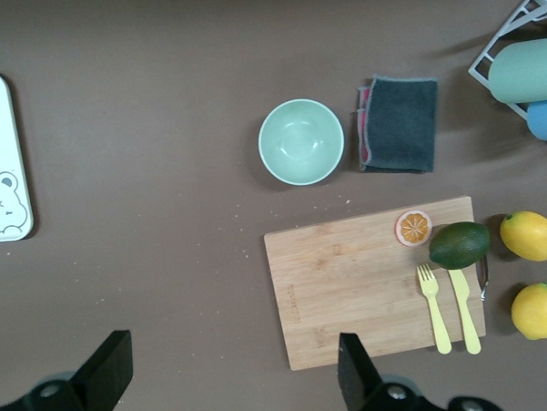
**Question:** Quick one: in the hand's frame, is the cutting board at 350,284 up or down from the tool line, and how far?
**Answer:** 0.101 metres down

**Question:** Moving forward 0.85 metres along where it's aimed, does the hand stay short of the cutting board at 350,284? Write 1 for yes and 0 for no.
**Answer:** 0

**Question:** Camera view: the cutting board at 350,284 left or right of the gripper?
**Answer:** right

